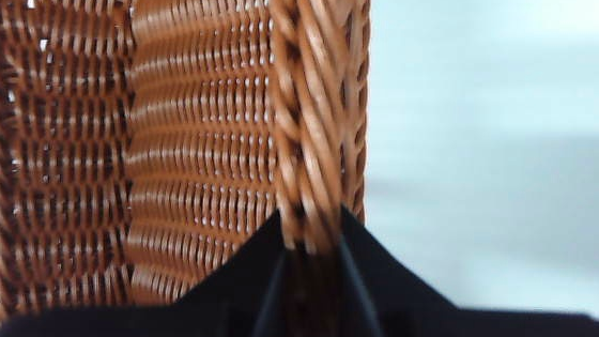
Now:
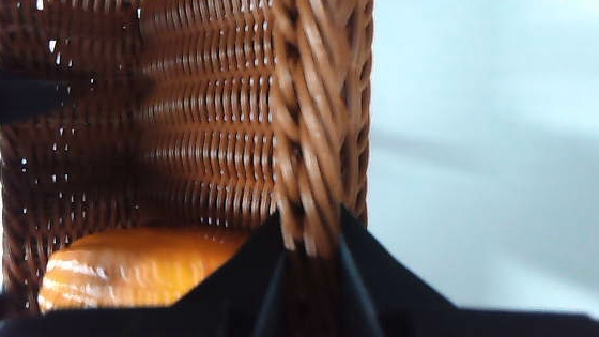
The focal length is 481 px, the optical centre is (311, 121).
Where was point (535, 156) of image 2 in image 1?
hidden
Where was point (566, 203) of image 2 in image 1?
hidden
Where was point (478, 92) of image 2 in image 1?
hidden
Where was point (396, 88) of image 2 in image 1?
hidden
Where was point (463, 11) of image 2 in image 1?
hidden
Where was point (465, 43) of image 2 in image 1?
hidden
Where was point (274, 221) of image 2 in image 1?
on the gripper
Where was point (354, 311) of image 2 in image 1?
on the gripper
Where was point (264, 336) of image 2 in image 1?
on the gripper
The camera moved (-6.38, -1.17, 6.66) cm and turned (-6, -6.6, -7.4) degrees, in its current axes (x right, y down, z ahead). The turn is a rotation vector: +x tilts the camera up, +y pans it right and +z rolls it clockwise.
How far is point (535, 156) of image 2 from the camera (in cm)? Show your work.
In image 1: hidden, so can't triangulate
Depth by eye ≈ 23.8 cm
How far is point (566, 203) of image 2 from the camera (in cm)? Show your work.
In image 1: hidden, so can't triangulate
Depth by eye ≈ 22.6 cm
